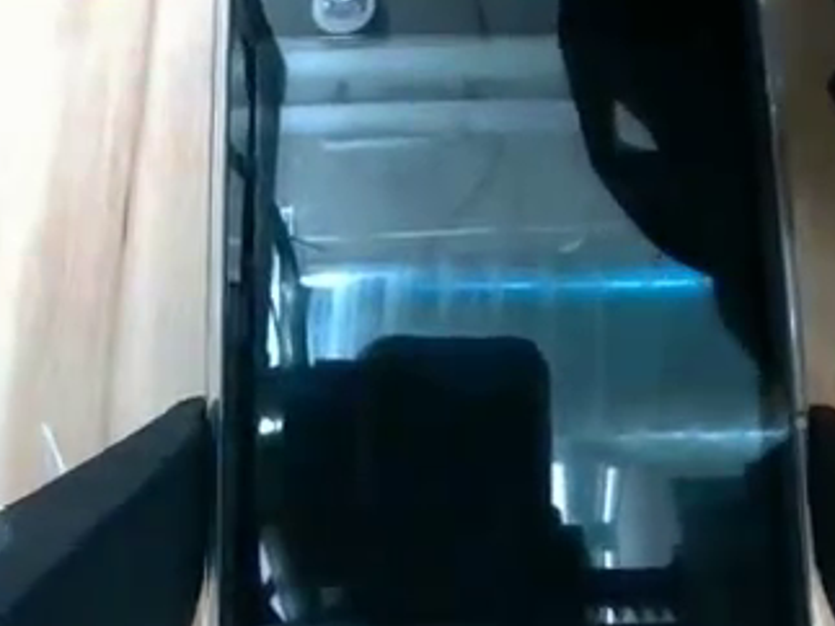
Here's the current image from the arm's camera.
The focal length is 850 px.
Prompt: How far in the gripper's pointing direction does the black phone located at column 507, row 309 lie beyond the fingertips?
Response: 0.006 metres.

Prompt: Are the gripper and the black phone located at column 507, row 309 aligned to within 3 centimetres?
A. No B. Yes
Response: B. Yes

